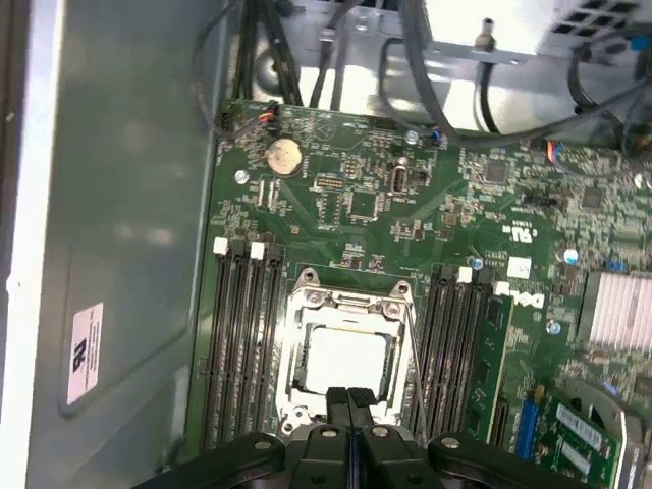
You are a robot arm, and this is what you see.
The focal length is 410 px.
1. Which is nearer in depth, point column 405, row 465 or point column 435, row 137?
Point column 405, row 465.
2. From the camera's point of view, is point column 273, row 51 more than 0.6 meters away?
No.
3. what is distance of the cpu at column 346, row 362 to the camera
0.24 meters.
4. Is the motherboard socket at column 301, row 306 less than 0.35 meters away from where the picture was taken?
Yes.
